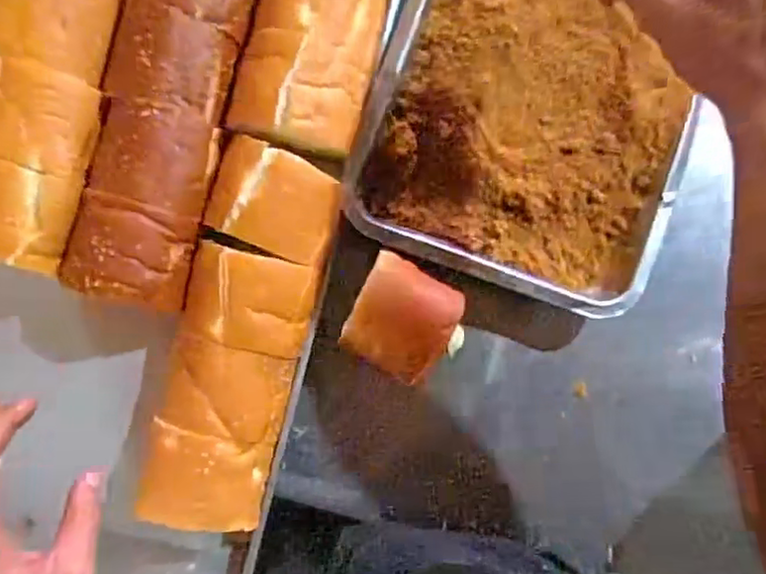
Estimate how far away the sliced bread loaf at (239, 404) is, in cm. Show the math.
Edge pixels: (262, 254), (188, 532)
Actual span ≈ 21.3 cm
Span in the image = sqrt((262 - 188)^2 + (532 - 254)^2) = 288 px
Focal length ≈ 640 px
Depth = focal length * actual span / span in the image = 640 * 21.3 / 288 = 47.3 cm
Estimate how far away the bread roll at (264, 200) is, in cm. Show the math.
Edge pixels: (215, 176), (336, 222)
Actual span ≈ 9.6 cm
Span in the image = sqrt((336 - 215)^2 + (222 - 176)^2) = 129 px
Depth = focal length * actual span / span in the image = 640 * 9.6 / 129 = 47.6 cm
